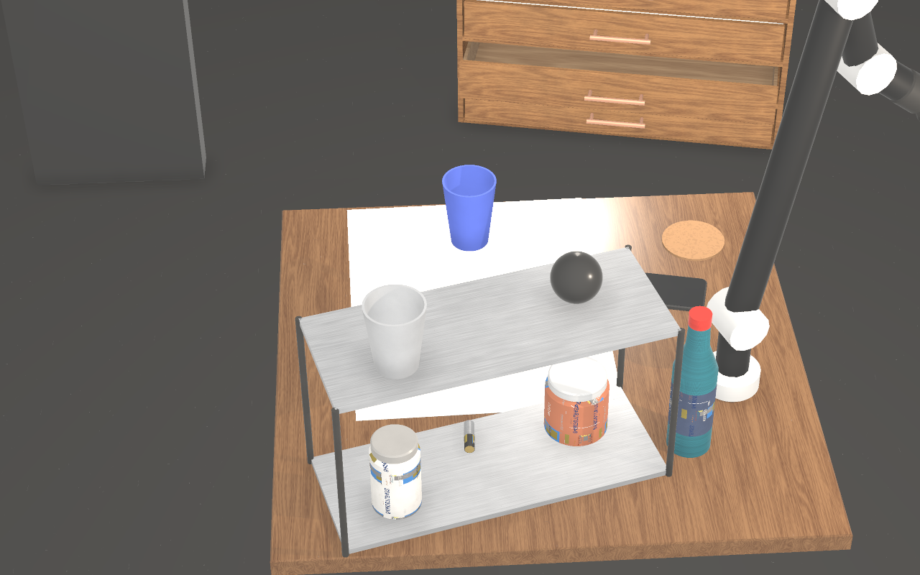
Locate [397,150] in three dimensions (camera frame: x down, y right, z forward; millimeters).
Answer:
(-326, -148, 4429)

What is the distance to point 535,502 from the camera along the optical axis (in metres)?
2.44

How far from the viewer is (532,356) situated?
2.29 m

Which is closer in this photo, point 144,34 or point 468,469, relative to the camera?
point 468,469

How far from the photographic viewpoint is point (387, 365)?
224.2 centimetres

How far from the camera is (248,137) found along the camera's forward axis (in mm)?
4476

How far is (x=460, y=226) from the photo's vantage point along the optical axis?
2822 mm

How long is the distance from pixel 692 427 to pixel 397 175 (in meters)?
1.99

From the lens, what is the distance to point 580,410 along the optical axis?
246.6cm

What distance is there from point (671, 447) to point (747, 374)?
0.670ft

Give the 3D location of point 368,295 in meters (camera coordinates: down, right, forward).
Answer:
(0.010, -0.110, 2.232)

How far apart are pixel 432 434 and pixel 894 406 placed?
150.7 cm

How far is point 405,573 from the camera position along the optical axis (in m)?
3.41

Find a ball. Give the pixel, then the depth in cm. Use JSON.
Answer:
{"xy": [576, 277], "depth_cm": 231.8}

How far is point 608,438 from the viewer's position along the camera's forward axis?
252.8 cm

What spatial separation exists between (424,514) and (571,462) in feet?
0.71

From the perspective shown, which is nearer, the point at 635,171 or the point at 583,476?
the point at 583,476

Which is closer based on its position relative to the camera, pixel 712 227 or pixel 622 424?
pixel 622 424

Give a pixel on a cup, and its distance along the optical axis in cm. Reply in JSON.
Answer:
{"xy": [469, 205], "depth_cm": 278.6}
